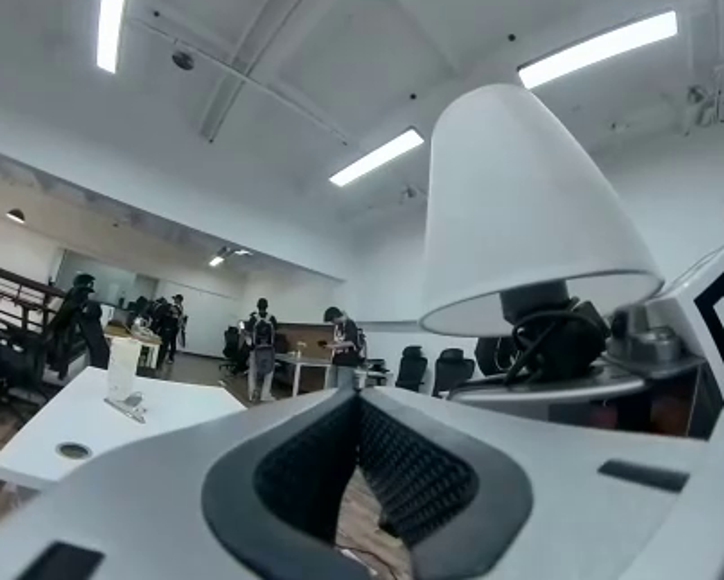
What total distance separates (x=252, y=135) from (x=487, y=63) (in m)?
2.668

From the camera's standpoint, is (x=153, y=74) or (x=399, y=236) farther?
(x=399, y=236)

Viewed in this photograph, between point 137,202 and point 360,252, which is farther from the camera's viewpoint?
point 360,252

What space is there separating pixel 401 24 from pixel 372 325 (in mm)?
3545

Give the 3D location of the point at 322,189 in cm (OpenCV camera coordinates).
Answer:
(-57.8, -146.1, 374.2)

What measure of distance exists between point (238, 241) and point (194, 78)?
1.955 m

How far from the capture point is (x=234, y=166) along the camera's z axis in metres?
3.125

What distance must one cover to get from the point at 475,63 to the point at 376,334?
3.415 meters

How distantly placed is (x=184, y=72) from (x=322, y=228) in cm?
273.3

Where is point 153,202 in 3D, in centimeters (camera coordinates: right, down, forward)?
(-233.5, -94.0, 248.6)

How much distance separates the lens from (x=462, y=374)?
2.650 metres

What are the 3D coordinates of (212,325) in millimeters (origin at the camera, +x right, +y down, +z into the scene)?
(-3412, 873, 5788)

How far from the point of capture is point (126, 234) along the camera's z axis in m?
4.576

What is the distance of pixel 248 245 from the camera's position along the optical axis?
10.757ft

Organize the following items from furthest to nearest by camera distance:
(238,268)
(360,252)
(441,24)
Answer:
(238,268)
(360,252)
(441,24)

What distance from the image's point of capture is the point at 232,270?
597.4 cm

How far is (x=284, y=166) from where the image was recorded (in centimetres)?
340.1

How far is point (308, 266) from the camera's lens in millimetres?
3868

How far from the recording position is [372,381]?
3.342 metres

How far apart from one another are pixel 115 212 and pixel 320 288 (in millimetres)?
4734

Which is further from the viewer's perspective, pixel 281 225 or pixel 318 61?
pixel 281 225

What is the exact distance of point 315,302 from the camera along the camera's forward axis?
4863mm

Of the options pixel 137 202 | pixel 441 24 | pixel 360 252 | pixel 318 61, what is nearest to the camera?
pixel 441 24
